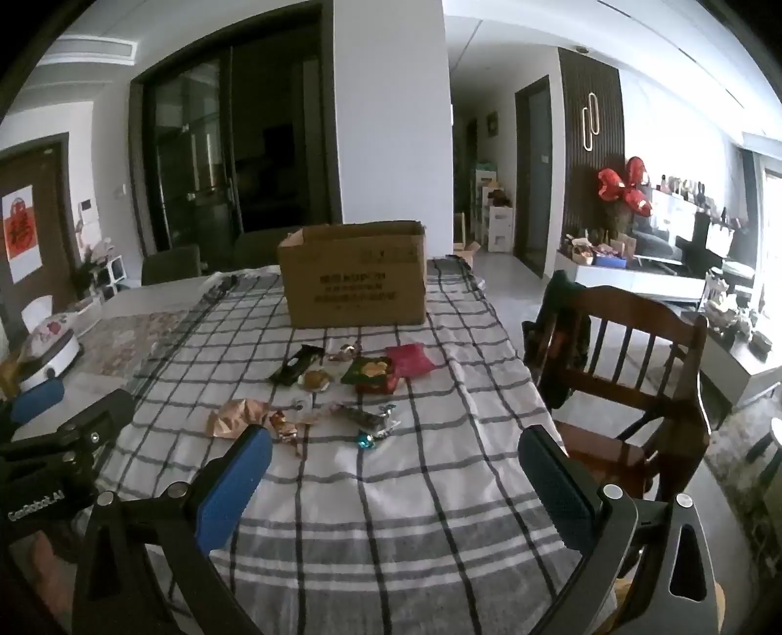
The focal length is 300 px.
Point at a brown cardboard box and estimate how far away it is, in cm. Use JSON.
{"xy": [343, 274], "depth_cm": 45.1}
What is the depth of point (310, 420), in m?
0.313
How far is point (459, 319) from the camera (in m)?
0.510
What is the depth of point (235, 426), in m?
0.278
